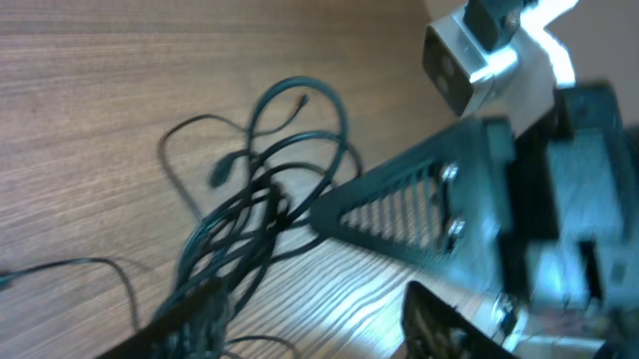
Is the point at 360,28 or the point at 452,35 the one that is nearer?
the point at 452,35

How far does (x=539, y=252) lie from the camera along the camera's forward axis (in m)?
0.095

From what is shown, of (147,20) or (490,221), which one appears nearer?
(490,221)

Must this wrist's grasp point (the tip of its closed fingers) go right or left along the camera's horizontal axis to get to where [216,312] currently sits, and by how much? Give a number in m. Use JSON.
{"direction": "left", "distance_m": 0.026}

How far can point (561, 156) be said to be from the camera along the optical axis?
98 millimetres

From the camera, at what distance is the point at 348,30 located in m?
0.561

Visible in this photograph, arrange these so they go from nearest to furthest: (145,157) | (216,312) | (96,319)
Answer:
(216,312)
(96,319)
(145,157)

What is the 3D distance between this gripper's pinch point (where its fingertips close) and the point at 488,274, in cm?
6.0

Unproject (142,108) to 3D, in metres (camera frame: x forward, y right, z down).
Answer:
(0.321, -0.178, -0.072)

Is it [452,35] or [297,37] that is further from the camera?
[297,37]

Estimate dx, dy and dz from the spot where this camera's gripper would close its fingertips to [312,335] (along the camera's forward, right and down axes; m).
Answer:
(0.276, -0.008, 0.145)

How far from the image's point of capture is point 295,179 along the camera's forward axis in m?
0.411

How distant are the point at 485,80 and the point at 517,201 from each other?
0.202ft

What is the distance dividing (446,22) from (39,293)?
1.075 feet

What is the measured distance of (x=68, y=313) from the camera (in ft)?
0.817

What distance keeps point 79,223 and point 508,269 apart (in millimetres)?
309

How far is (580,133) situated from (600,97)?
13 mm

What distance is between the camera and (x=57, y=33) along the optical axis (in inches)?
11.53

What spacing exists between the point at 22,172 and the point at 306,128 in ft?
0.968

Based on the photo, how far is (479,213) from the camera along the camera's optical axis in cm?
11.7

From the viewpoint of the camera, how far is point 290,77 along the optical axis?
0.451m

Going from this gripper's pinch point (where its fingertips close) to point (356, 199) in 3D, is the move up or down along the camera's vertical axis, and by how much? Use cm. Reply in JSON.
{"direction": "up", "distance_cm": 2.5}

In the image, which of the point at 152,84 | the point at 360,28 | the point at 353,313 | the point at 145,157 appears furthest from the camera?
the point at 360,28

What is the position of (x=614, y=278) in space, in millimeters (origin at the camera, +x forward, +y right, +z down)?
(84, 77, 26)

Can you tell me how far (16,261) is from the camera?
0.239 meters

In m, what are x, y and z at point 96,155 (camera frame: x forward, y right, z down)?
(0.287, -0.200, -0.023)

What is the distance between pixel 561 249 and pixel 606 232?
0.038 ft
